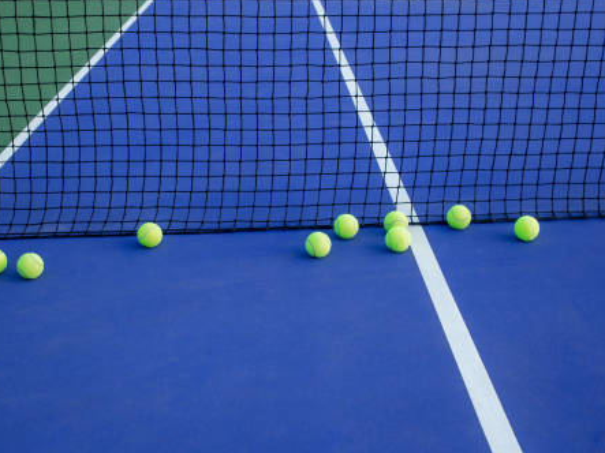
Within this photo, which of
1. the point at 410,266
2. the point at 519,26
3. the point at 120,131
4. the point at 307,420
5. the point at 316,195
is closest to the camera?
the point at 307,420

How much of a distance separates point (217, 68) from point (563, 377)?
17.2 ft

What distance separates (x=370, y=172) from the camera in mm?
5467

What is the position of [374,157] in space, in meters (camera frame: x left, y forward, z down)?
(-0.58, 5.70, -0.55)

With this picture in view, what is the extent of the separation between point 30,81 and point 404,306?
4.90 metres

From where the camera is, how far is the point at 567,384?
3442mm

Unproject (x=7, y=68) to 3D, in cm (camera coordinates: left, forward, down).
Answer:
(306, 743, -164)

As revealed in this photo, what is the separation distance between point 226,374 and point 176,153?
2754 mm

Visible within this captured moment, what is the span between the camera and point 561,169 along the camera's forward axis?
555cm

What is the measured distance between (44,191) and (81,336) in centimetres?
181

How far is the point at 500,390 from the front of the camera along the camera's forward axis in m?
3.40

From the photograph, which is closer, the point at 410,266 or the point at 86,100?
the point at 410,266

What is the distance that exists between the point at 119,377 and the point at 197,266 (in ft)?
3.43

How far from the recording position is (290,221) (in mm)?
4920

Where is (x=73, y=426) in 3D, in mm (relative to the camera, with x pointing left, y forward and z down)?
(1048, 3260, 914)

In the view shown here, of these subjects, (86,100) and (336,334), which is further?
(86,100)

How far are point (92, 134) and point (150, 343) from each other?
9.63 feet

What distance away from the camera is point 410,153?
5.72 meters

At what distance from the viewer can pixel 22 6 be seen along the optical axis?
976 centimetres

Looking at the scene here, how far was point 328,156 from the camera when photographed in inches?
227

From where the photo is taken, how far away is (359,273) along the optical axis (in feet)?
14.2

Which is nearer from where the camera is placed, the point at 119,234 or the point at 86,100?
the point at 119,234

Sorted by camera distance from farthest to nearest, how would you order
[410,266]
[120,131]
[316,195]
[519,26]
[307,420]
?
[519,26], [120,131], [316,195], [410,266], [307,420]
